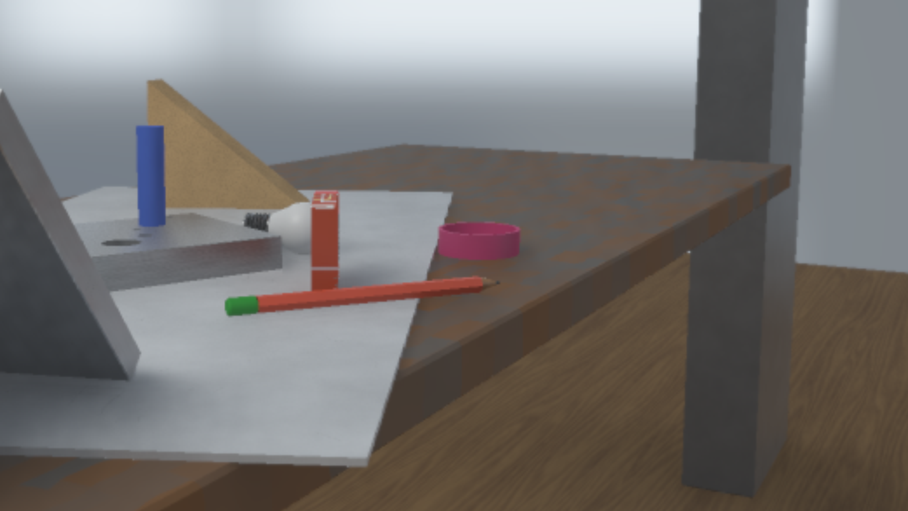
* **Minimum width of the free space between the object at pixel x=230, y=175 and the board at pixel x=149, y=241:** 6.0 in
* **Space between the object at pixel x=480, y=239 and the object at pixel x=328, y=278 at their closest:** 3.8 in
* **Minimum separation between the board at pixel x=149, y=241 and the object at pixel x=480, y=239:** 4.4 in
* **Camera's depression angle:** 11°
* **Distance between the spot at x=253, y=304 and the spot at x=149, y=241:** 4.6 in
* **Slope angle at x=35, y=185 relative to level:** 90°
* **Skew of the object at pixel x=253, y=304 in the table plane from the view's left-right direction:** 26°
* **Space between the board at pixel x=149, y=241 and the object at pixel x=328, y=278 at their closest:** 1.0 in
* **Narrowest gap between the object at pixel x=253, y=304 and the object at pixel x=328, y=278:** 0.3 in
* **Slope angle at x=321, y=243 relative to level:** 90°
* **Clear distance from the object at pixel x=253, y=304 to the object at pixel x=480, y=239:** 4.0 in
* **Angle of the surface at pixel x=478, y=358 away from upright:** 0°
